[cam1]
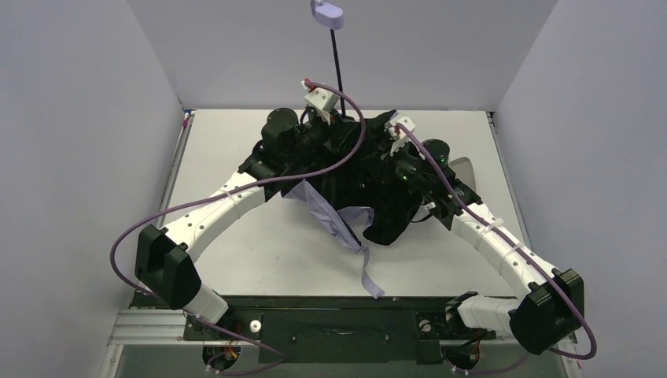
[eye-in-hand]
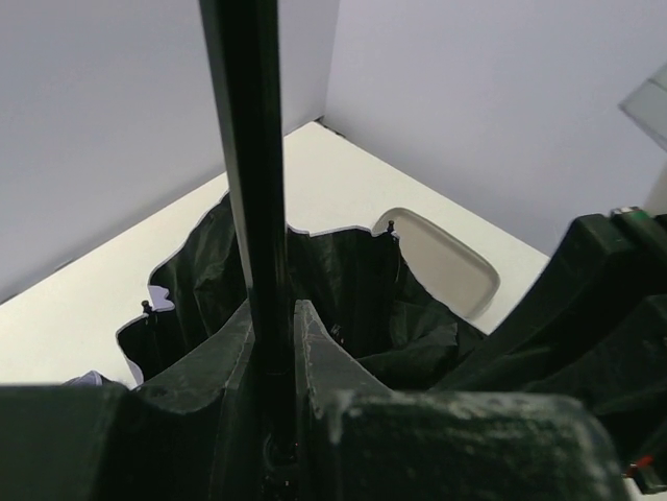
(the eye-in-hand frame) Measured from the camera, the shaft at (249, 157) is 6 centimetres away.
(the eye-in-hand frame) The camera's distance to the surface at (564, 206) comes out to 69 centimetres.
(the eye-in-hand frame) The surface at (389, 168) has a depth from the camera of 78 centimetres.
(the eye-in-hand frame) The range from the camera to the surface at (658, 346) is 14 centimetres.
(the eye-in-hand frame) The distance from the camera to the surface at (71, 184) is 51 centimetres.
